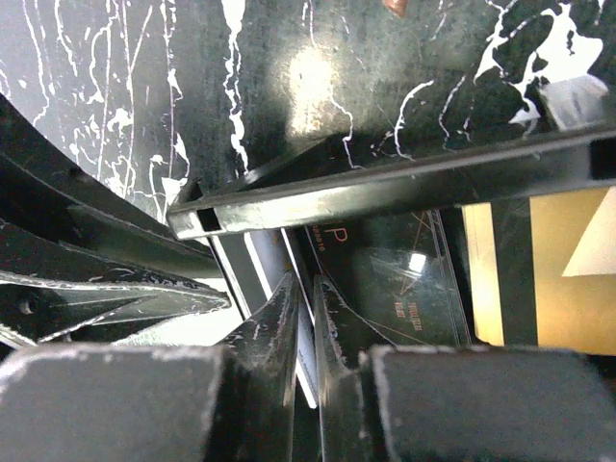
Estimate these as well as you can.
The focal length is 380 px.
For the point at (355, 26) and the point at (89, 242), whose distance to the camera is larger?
the point at (89, 242)
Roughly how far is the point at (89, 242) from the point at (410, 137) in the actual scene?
about 0.145 m
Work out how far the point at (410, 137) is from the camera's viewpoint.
about 0.148 m
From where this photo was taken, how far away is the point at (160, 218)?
about 0.232 m
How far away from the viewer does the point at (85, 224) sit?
about 0.157 m
